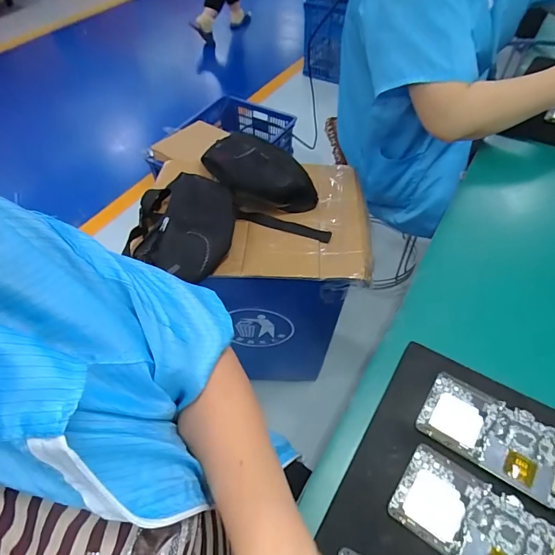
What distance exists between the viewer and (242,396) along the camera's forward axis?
0.345 meters

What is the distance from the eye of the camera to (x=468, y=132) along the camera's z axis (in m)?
0.648

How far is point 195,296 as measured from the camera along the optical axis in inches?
14.43

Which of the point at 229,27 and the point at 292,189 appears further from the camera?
the point at 229,27

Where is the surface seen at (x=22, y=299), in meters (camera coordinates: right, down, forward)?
(-0.133, 0.011, 0.203)

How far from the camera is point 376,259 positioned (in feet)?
4.967

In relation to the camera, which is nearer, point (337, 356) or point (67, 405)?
point (67, 405)

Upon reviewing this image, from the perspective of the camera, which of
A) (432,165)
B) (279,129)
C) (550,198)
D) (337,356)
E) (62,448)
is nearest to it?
(62,448)

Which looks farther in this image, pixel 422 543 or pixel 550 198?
pixel 550 198

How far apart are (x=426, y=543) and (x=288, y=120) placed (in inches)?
67.81

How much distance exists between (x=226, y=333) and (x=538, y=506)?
1.019 feet

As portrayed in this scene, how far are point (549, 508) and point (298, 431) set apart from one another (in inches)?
32.52

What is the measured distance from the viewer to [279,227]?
777 mm

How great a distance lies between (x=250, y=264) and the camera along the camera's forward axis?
0.708 m

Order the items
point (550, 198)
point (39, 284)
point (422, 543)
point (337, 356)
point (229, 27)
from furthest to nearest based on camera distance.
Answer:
1. point (229, 27)
2. point (337, 356)
3. point (550, 198)
4. point (422, 543)
5. point (39, 284)

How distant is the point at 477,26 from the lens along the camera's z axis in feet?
2.196

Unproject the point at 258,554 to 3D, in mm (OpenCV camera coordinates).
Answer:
(-12, 183, 258)

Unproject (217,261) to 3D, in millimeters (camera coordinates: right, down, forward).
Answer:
(-111, -29, 721)

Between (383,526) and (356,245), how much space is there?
1.608 ft

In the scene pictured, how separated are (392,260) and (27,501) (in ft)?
4.705

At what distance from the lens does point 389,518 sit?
0.341 metres

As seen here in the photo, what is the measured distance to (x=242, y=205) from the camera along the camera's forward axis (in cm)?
80.5

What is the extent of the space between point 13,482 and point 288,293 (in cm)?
60.2
